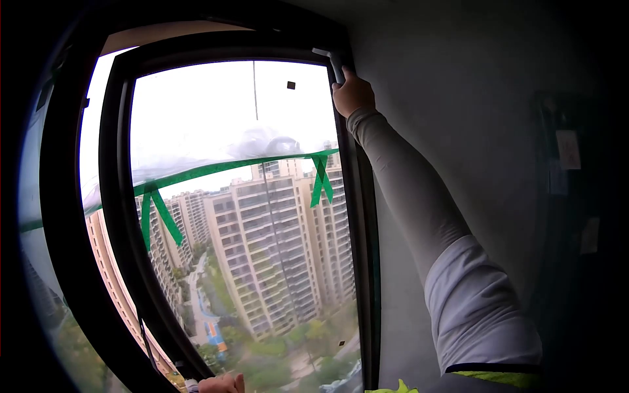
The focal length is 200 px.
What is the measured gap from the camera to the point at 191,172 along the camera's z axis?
30.6cm

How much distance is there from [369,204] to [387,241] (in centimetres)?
9.5

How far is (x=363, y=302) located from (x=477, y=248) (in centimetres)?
41.2

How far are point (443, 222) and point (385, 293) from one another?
0.348 meters

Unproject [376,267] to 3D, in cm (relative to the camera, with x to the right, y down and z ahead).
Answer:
(12.2, 15.3, 48.2)

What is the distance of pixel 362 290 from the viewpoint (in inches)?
19.90

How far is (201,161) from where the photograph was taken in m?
0.343

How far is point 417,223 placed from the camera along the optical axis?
0.746 ft

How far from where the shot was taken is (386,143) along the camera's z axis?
258mm

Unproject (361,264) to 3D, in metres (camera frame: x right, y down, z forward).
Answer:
(0.086, 0.145, 0.489)

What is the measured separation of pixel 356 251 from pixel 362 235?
0.049 m

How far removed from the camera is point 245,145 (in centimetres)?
37.0

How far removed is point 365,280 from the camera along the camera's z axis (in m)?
0.491

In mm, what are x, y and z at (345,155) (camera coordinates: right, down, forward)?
(42, -119, 455)

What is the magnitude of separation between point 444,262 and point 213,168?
38.7 centimetres

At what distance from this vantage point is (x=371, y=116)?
0.275 m

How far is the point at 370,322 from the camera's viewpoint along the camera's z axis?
51.1 centimetres

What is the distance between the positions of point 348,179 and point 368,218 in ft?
0.331
